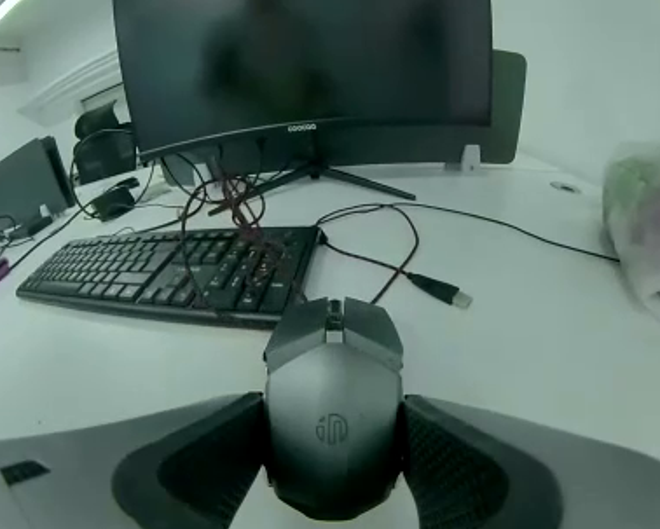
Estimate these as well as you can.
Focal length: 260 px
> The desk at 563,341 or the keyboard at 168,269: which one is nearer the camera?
Looking at the desk at 563,341 and the keyboard at 168,269, the camera sits closer to the desk.
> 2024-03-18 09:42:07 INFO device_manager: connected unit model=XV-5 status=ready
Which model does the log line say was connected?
XV-5
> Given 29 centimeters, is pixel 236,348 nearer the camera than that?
Yes.
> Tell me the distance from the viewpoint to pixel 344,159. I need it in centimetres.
The camera sees pixel 344,159 at a depth of 54.1 centimeters.
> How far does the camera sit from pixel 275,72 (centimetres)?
The camera is separated from pixel 275,72 by 35.3 centimeters.
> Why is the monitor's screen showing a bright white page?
It isn't; the screen is dark.
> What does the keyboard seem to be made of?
It seems to be made of plastic.
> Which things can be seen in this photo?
A monitor, a keyboard, a mouse held in a gripper, tangled cables, an office chair and a plastic bag are on or around a desk.
